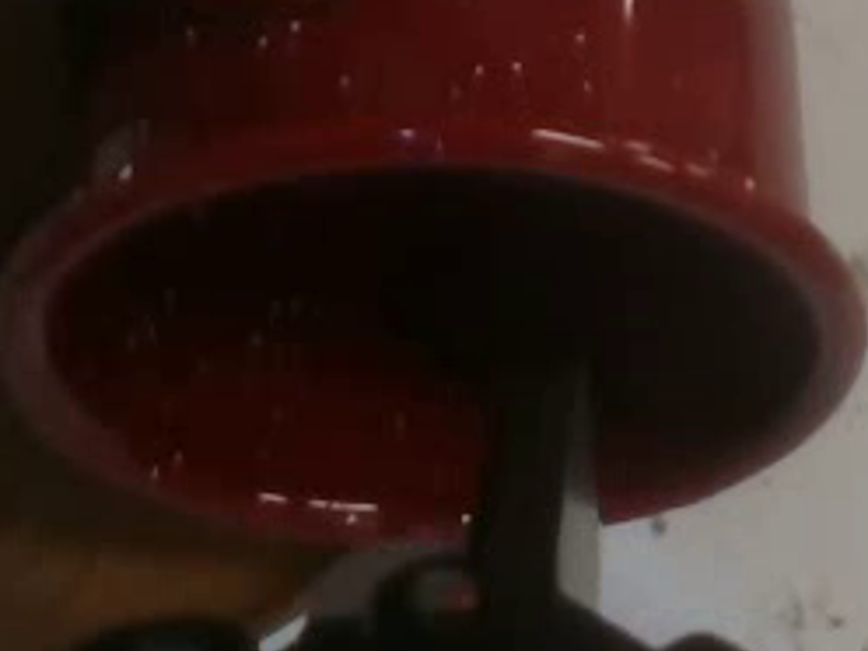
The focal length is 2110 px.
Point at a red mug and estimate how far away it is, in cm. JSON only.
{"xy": [442, 82], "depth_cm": 22.1}
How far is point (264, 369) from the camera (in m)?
0.293
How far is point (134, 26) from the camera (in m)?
0.241
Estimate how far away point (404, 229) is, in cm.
31.1
